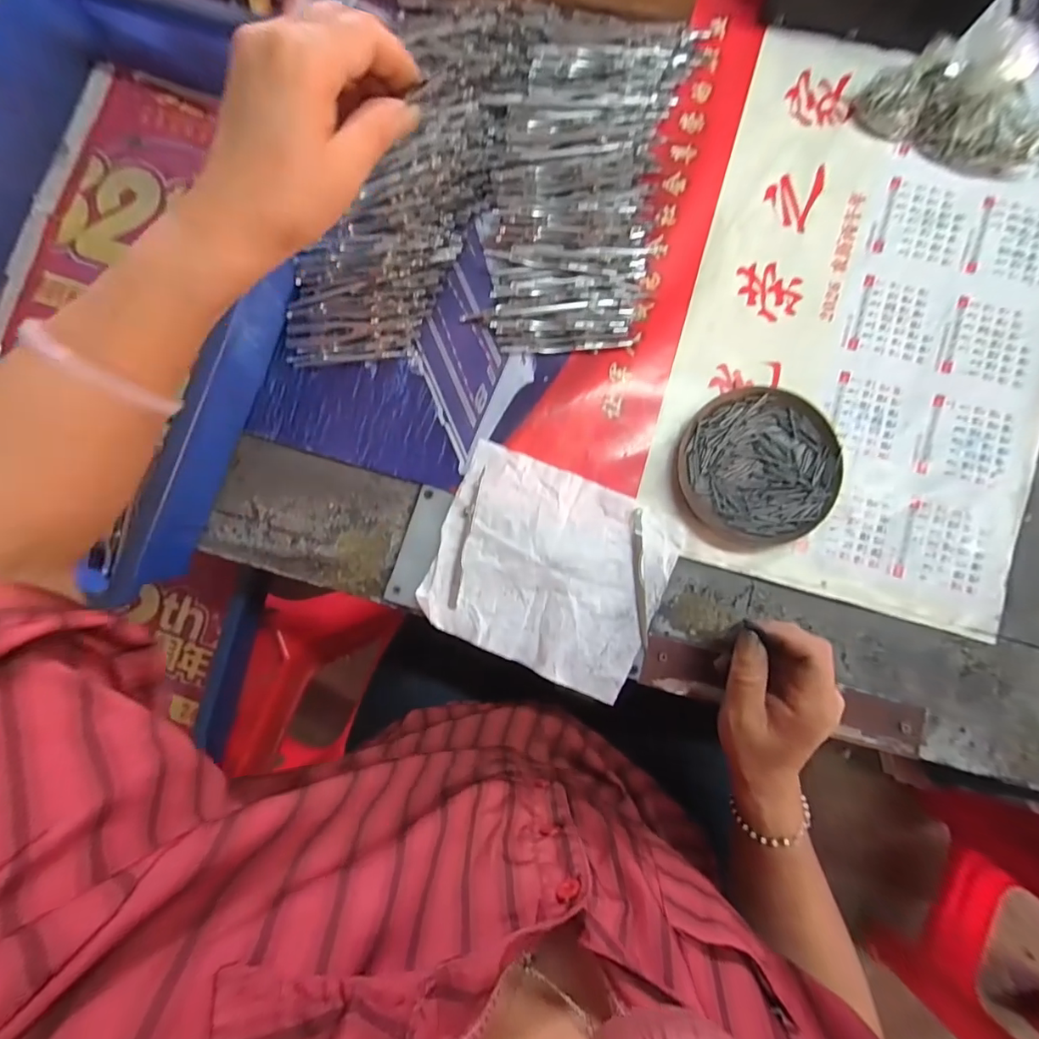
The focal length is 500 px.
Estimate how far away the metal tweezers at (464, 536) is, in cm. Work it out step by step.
Edges: (480, 472), (451, 609)
Physical span parallel to the image plane ≈ 10.8 cm
Span in pixels = √((480 - 451)² + (609 - 472)²) = 140 px
Depth = focal length · physical span / span in pixels = 500 · 10.8 / 140 = 38.6 cm
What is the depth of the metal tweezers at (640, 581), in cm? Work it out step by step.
Edges: (635, 509), (643, 654)
Physical span parallel to the image plane ≈ 11.1 cm
Span in pixels = √((643 - 635)² + (654 - 509)²) = 145 px
Depth = focal length · physical span / span in pixels = 500 · 11.1 / 145 = 38.3 cm
